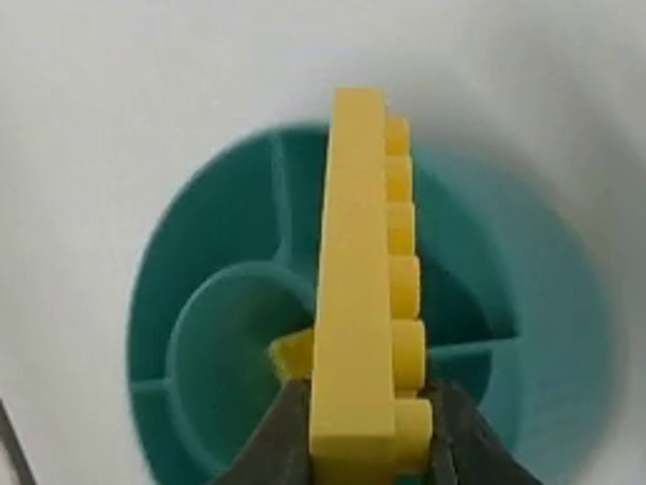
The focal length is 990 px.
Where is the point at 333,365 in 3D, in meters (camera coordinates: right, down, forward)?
(0.001, 0.016, 0.127)

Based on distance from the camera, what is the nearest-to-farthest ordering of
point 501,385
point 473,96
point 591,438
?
1. point 501,385
2. point 591,438
3. point 473,96

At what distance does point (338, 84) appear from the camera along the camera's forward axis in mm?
409

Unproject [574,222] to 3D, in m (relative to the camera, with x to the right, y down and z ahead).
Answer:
(0.090, -0.007, 0.349)

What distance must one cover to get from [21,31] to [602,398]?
35.7 cm

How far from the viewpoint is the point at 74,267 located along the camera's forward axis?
49.4cm

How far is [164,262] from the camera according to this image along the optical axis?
1.133 feet

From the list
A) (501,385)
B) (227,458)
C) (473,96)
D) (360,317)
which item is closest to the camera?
(360,317)

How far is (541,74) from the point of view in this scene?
358mm

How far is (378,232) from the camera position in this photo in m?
0.154

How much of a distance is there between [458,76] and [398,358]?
0.258 m

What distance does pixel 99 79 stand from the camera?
48.9 centimetres

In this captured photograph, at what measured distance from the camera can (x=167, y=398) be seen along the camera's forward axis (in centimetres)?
34.4

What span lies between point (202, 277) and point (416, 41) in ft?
0.408

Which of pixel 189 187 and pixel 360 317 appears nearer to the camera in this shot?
pixel 360 317

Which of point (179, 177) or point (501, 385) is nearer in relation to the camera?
point (501, 385)

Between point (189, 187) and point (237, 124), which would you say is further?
point (237, 124)

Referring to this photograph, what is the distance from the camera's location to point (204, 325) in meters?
0.301

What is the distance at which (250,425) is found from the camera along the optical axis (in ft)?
1.003

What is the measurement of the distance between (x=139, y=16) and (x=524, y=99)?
7.98 inches

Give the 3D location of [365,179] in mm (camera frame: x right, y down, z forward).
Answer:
(7, -11, 169)

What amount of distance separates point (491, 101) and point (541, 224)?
7.6 cm
